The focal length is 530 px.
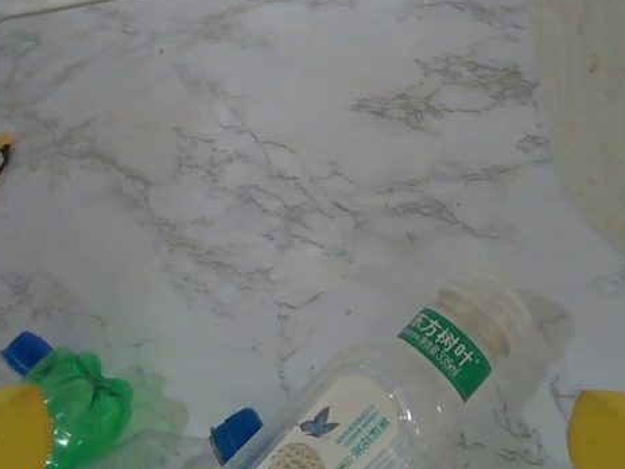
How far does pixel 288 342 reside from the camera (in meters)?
0.300

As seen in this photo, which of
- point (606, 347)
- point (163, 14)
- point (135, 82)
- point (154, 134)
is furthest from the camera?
point (163, 14)

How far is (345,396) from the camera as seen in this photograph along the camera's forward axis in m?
0.212

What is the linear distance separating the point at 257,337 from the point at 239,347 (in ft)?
0.042

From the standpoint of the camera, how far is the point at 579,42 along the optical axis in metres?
0.165

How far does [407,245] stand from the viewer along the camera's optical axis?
0.984ft

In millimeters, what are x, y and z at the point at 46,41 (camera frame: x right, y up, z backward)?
(-308, 224, -597)

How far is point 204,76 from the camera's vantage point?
1.470 ft

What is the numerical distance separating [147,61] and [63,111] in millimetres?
99

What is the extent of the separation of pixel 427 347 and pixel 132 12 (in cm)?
49.3

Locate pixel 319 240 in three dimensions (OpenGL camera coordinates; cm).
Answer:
(0.4, -0.3, -32.4)

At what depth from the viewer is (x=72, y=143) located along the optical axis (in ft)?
1.568

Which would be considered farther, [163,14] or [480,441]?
[163,14]

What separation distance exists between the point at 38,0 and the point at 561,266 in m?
0.663

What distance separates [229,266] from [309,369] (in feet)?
0.298

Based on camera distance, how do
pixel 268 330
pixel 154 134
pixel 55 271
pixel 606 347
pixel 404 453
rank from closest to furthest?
pixel 404 453
pixel 606 347
pixel 268 330
pixel 55 271
pixel 154 134

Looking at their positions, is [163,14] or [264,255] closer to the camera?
[264,255]

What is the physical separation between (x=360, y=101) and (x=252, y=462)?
0.244 m

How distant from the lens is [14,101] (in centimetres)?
55.9

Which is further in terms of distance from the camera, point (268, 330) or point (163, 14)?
point (163, 14)

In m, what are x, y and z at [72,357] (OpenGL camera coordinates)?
(-0.134, -0.069, -0.296)

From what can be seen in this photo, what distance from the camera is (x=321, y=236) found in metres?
0.325

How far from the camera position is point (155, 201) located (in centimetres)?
39.7
